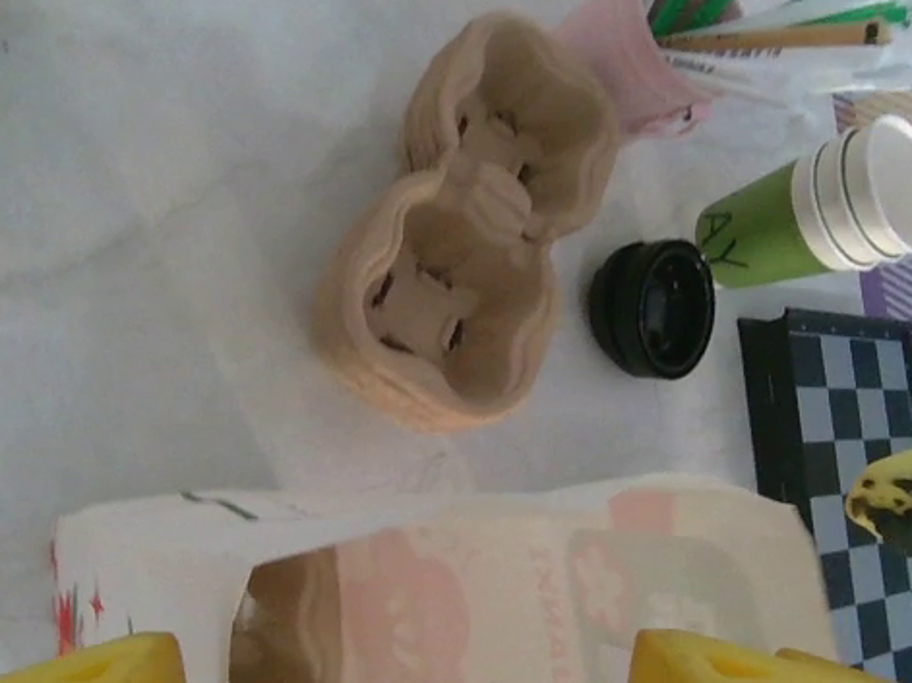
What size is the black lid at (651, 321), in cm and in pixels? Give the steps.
Actual size ≈ 8.6 cm
Endpoints: (645, 241), (656, 378)
Apparent size = √((656 − 645)² + (378 − 241)²) = 137 px
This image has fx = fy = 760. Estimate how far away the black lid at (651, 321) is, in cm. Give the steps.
Distance = focal length × actual size ÷ apparent size = 760 × 8.6 ÷ 137 = 47.7 cm
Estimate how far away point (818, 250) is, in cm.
48.2
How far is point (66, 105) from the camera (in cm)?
35.1
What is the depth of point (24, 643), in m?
0.310
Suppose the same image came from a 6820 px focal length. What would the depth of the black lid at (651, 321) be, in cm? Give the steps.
Distance = focal length × actual size ÷ apparent size = 6820 × 8.6 ÷ 137 = 428.1 cm
